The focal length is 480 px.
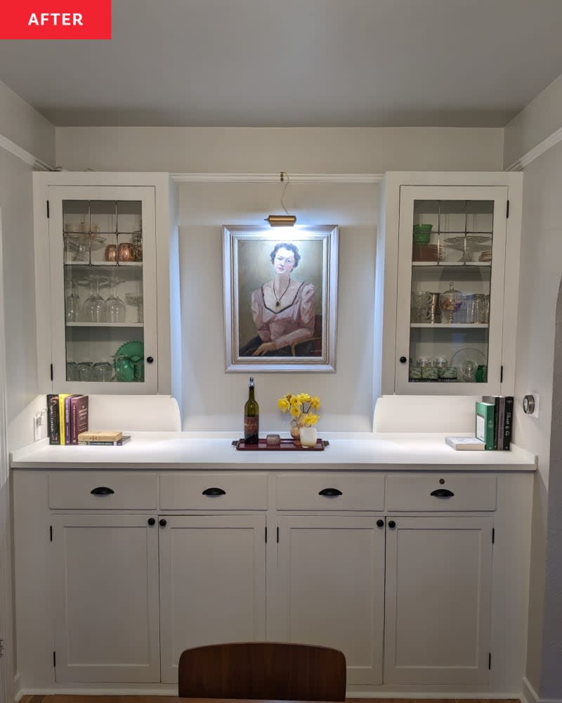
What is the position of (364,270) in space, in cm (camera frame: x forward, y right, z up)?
(271, 48, 46)

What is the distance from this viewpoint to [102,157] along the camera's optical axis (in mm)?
2650

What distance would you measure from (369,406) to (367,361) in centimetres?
26

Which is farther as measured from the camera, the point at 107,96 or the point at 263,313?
the point at 263,313

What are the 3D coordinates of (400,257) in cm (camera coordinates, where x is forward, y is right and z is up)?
(242, 61, 48)

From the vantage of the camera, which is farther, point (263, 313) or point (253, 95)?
point (263, 313)

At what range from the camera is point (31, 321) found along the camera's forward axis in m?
2.43

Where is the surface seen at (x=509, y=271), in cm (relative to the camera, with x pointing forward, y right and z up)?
(242, 116, 41)

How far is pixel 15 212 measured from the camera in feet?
7.43

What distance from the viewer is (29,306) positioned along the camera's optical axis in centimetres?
241

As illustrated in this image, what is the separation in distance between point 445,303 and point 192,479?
1.55 meters

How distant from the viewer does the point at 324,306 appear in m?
2.70

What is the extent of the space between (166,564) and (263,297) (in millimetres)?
1459

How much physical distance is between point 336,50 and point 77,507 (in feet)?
7.52

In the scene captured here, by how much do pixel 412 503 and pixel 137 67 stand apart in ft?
7.46

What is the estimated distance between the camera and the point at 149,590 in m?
2.28

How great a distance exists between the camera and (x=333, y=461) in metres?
2.28

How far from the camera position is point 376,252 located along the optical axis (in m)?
2.70

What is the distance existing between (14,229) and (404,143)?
2062 millimetres

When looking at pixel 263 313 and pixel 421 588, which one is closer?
pixel 421 588

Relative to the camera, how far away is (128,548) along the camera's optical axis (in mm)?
2283
